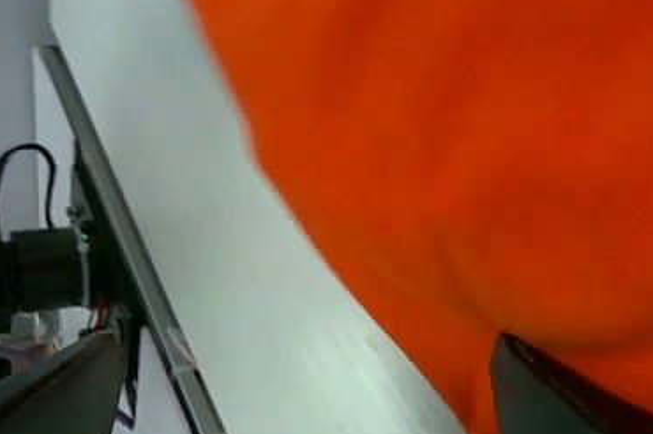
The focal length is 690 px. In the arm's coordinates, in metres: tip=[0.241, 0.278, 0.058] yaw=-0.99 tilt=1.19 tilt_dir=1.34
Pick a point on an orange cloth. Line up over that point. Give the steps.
Orange cloth: pixel (569, 90)
Going straight down, the gripper lands at: (419, 335)
Error right in the image: about 0.047 m
Error up in the image: about 0.052 m
Image right, in the arm's axes = (cos(yaw), sin(yaw)) = (cos(-0.99), sin(-0.99)) = (0.549, -0.836)
Image up, in the arm's axes = (-sin(yaw), cos(yaw)) = (0.836, 0.549)
Move = error right * image right + error up * image up = 0.047 * (0.549, -0.836) + 0.052 * (0.836, 0.549) = (0.069, -0.011) m
Goal = tip + move = (0.241, 0.278) + (0.069, -0.011) = (0.310, 0.267) m
Length of the move = sqrt(0.069^2 + (-0.011)^2) = 0.070 m
Lined up already (within 0.02 m)? 0.070 >= 0.02, so no
